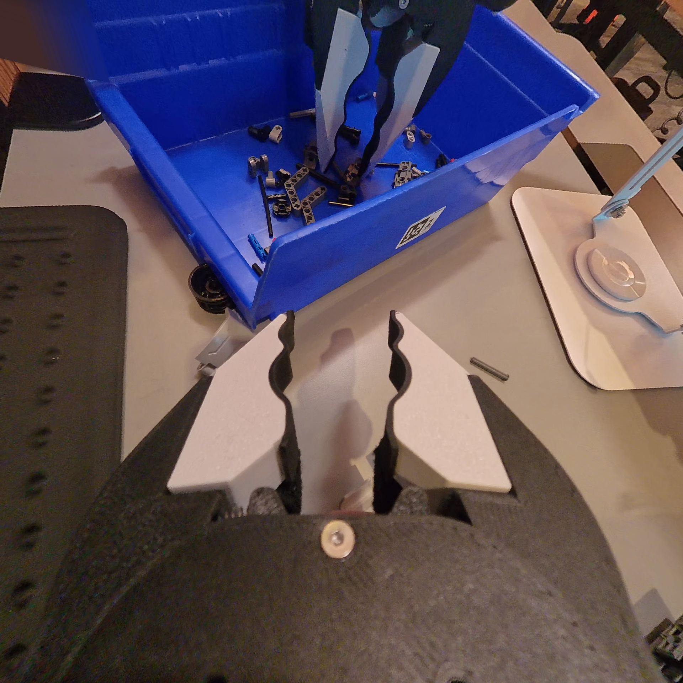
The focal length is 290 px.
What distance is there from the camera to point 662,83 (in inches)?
74.79

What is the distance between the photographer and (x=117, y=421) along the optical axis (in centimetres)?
16.4

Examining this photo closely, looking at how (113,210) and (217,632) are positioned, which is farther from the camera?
(113,210)

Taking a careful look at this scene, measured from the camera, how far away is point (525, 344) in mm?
246

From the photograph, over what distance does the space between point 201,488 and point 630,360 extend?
34.8 centimetres

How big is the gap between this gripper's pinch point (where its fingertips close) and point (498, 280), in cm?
18.9

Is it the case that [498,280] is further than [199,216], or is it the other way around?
[498,280]

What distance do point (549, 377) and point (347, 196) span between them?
0.232 metres

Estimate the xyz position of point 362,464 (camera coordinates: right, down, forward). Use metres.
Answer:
(0.014, 0.080, 0.187)

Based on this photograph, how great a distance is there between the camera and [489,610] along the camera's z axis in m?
0.042

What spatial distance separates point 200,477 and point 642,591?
297mm

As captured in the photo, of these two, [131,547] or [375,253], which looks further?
[375,253]

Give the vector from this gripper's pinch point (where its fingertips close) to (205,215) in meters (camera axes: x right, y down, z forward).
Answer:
(-0.082, -0.061, 0.020)

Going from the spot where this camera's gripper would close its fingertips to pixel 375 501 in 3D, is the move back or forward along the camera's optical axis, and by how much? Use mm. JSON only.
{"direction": "forward", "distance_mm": 26}

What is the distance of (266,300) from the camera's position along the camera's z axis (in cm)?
15.9

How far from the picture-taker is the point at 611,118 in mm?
420

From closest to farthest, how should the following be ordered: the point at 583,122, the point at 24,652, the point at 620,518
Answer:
the point at 24,652
the point at 620,518
the point at 583,122

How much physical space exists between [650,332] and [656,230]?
0.160m

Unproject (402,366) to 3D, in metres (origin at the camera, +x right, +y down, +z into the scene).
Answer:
(0.021, 0.009, 0.099)

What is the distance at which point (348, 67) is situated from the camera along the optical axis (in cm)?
18.7

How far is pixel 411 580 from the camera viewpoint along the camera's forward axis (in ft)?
0.147

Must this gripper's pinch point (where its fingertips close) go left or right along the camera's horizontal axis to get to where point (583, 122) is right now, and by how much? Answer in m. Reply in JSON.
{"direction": "right", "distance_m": 0.337}

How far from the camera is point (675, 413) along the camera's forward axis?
24.8 cm

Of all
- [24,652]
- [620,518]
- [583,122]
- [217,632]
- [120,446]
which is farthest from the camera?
[583,122]

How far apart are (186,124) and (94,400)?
23.0cm

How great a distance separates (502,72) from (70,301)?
0.370m

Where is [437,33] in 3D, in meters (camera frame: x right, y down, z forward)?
(0.060, -0.193, 0.179)
